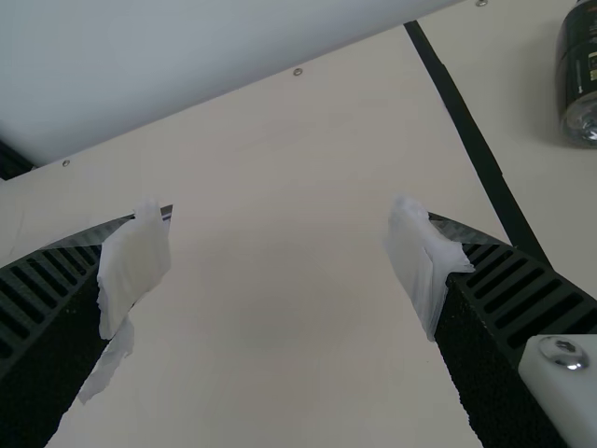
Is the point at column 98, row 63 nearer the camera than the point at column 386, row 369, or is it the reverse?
The point at column 386, row 369, by the look of it.

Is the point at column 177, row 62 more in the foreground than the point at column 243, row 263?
Nope.

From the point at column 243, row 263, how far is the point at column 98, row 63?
Roughly 429mm.

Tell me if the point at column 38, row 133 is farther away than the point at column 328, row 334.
Yep.

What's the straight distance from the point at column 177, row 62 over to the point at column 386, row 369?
Just about 533mm.

